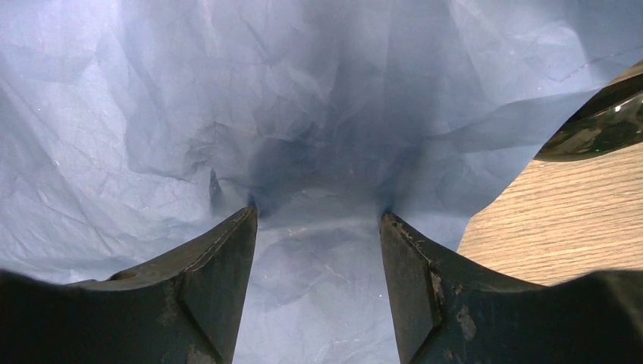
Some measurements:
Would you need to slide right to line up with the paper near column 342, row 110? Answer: Yep
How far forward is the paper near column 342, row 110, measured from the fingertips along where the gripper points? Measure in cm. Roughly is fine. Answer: Still 2 cm.
